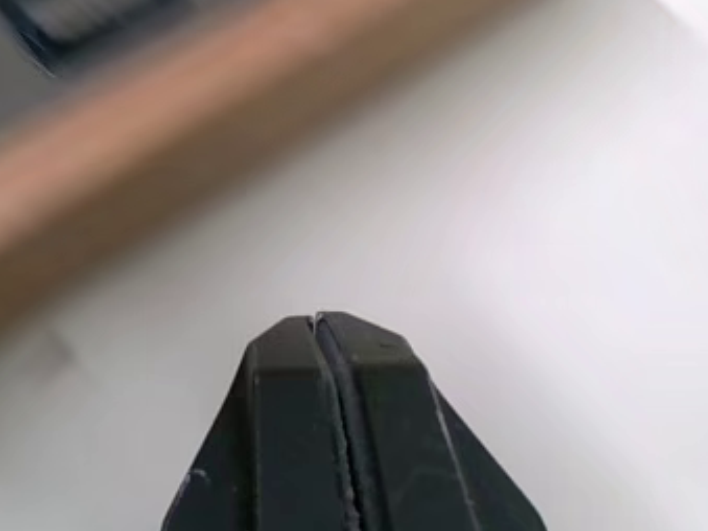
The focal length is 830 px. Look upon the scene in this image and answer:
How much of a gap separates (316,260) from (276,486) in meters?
0.063

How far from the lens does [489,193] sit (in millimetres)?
138

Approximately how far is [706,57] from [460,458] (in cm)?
12.0

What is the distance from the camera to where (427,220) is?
0.133 metres

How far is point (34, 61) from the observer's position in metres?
0.108

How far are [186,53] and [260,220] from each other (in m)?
0.028

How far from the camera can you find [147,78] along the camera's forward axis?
0.107 m

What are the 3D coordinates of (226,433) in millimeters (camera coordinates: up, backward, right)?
(-15, -72, -11)

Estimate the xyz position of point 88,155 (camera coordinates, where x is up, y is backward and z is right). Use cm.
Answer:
(1.4, -10.0, -3.3)

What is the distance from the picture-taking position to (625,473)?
121 millimetres

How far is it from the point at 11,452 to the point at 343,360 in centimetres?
5.3

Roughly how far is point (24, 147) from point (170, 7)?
0.032 m

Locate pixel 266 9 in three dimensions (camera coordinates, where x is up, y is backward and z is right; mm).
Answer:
(37, -118, -13)

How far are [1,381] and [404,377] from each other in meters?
0.060

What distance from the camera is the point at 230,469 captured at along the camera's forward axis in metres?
0.068

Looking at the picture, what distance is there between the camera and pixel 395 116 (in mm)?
139

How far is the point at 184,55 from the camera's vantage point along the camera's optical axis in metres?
0.111

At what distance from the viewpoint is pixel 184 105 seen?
0.351 feet
